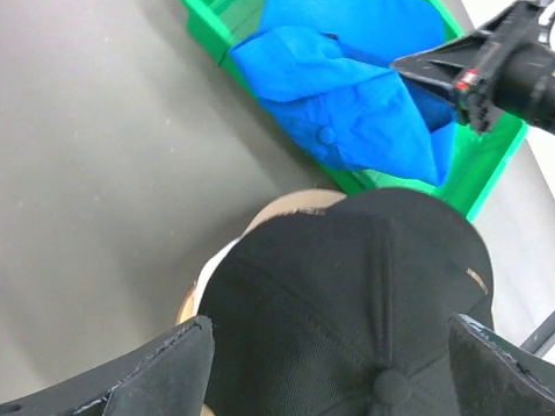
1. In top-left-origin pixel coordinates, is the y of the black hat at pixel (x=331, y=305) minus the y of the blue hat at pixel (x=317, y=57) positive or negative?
positive
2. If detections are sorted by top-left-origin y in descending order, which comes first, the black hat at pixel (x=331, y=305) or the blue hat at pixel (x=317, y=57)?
the black hat
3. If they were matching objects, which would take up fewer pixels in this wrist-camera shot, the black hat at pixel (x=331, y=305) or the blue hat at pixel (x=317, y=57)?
the blue hat
